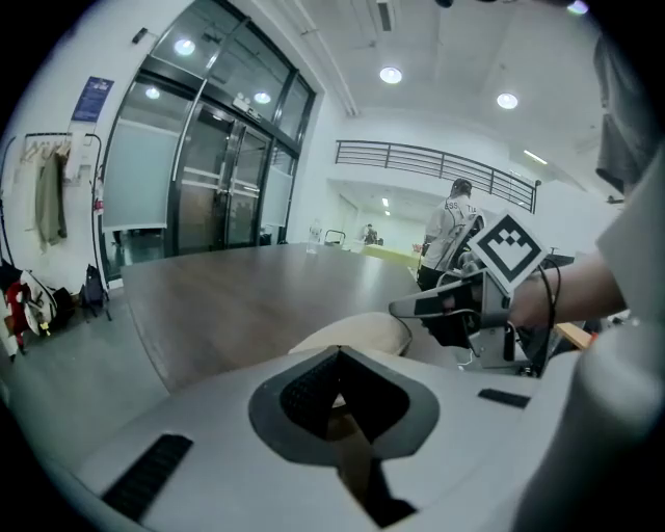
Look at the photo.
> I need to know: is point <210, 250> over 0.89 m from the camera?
yes
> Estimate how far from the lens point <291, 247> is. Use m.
approximately 0.98 m
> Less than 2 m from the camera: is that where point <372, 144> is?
no
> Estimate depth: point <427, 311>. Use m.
approximately 0.18 m
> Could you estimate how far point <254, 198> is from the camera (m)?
approximately 2.66 m
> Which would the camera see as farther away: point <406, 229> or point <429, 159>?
point <406, 229>
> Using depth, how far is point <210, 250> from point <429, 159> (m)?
approximately 5.25 m
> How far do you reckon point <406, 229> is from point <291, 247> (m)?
approximately 5.14 m
